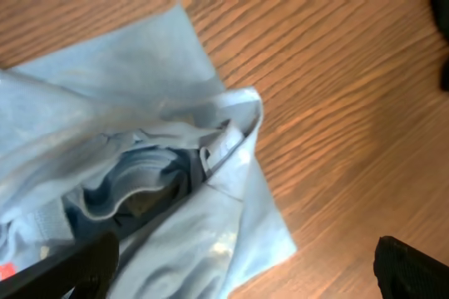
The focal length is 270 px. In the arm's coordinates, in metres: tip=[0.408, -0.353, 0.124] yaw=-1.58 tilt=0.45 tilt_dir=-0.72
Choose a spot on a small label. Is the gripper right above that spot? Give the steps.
Small label: pixel (219, 149)
Where the gripper would land: (210, 192)
Error right in the picture ≈ 0.006 m
Error up in the picture ≈ 0.026 m
Picture right, in the arm's axes = (cos(yaw), sin(yaw)) = (cos(-1.58), sin(-1.58)) = (-0.009, -1.000)
Picture up, in the arm's axes = (-sin(yaw), cos(yaw)) = (1.000, -0.009)
Move = error right * picture right + error up * picture up = 0.006 * (-0.009, -1.000) + 0.026 * (1.000, -0.009) = (0.026, -0.006) m
New position = tip + move = (0.408, -0.353) + (0.026, -0.006) = (0.434, -0.359) m
Length of the move = sqrt(0.026^2 + (-0.006)^2) = 0.027 m
Lined up (within 0.02 m)? 0.027 >= 0.02, so no
